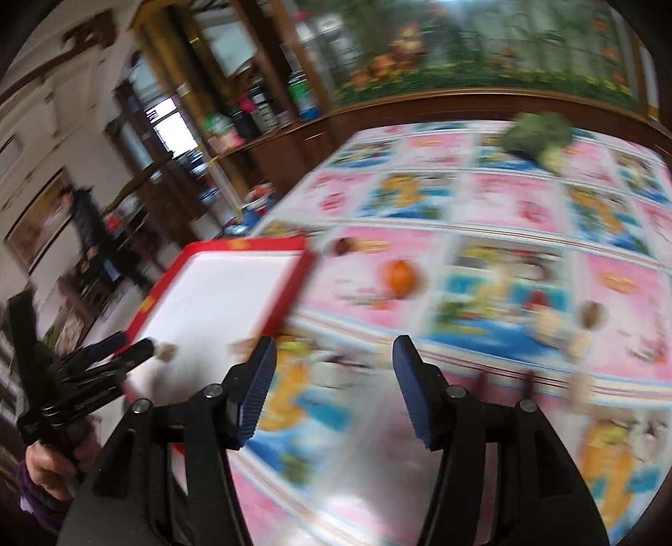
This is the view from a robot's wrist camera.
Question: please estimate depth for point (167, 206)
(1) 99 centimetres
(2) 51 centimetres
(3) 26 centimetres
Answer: 1

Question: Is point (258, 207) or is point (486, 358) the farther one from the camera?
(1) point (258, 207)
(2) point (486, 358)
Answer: 1

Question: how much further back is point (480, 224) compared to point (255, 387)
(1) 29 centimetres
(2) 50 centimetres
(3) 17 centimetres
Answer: 3

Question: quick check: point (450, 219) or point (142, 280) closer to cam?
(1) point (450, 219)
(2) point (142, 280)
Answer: 1

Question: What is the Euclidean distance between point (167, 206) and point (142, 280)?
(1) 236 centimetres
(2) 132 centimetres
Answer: 1

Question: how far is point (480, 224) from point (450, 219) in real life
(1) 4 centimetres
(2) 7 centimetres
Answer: 1

